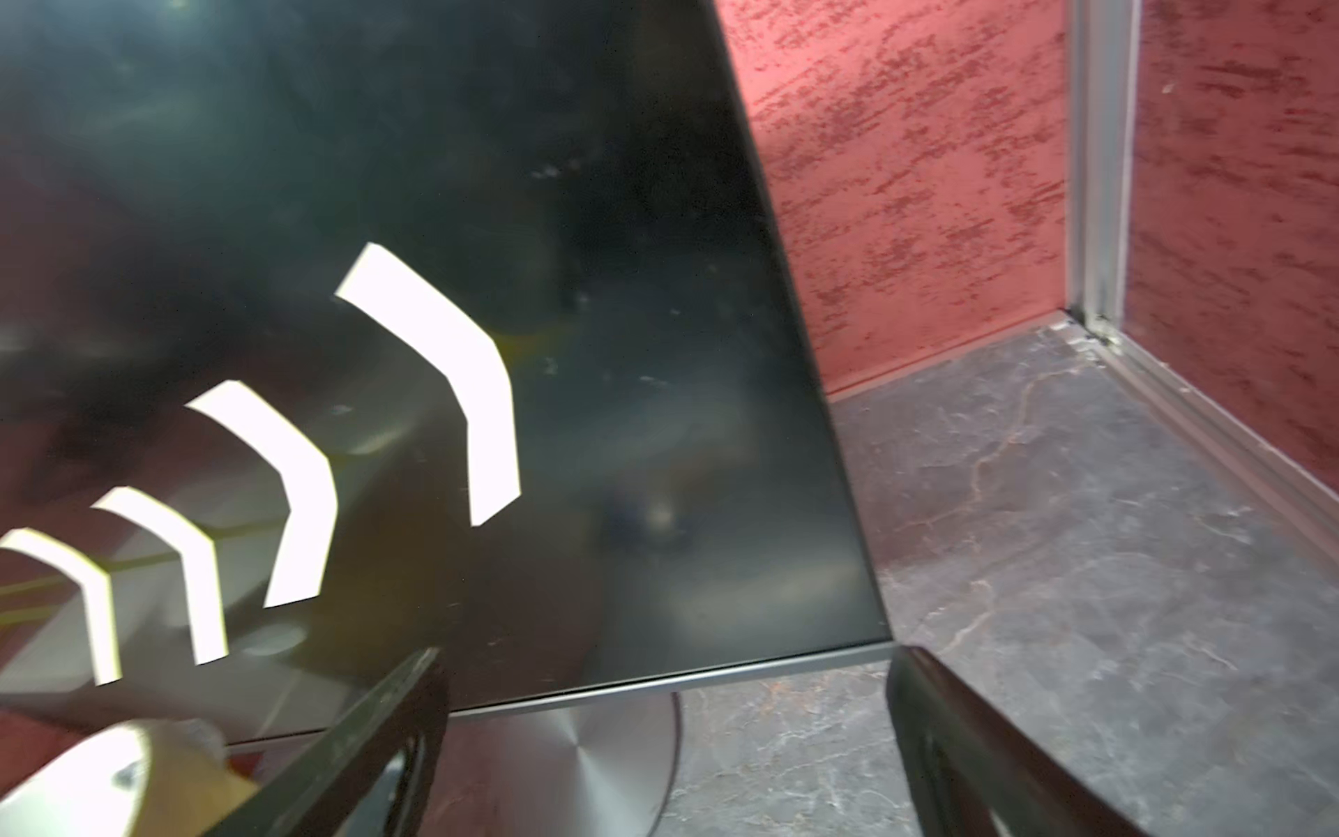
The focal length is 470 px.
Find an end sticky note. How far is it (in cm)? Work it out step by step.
Location: (464, 392)
Opposite edges: (371, 243), (519, 495)
Apparent size = √((519 - 371)² + (495 - 243)²) = 292 px
Physical size ≈ 8.6 cm
Distance = focal length · physical size / apparent size = 470 · 8.6 / 292 = 13.8 cm
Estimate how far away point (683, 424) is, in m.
0.144
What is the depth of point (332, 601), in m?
0.220
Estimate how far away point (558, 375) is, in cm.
13.5
